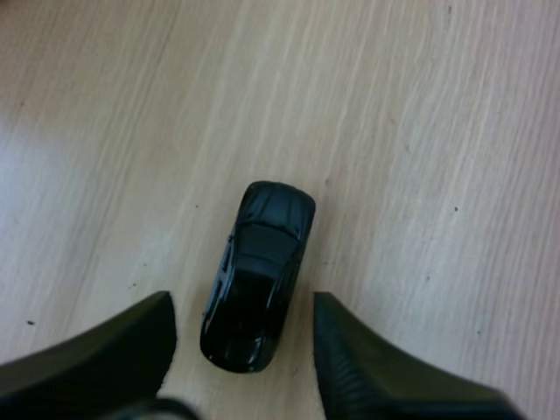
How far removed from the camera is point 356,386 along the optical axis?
7.3cm

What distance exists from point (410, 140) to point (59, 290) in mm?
158

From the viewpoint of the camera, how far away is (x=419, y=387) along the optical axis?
0.062 meters

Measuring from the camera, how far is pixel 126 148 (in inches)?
5.63

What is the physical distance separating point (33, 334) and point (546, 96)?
9.22 inches

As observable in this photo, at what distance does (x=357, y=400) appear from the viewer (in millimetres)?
72

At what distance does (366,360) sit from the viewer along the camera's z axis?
0.244ft

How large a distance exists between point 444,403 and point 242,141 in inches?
4.55

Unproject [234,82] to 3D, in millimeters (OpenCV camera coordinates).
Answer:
(-20, -56, 146)

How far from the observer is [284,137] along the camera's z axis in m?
0.142

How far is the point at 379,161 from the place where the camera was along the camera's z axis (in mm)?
141

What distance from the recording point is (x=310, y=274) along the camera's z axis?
0.136 m

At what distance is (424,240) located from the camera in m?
0.137

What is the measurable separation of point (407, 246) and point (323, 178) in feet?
0.143

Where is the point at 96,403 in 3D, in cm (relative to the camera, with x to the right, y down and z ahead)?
(-4.4, 4.5, 7.9)

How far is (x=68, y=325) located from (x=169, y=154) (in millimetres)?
80

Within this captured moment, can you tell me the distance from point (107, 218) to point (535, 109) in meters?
0.185

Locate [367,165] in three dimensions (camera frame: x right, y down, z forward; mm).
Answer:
(35, -20, 140)
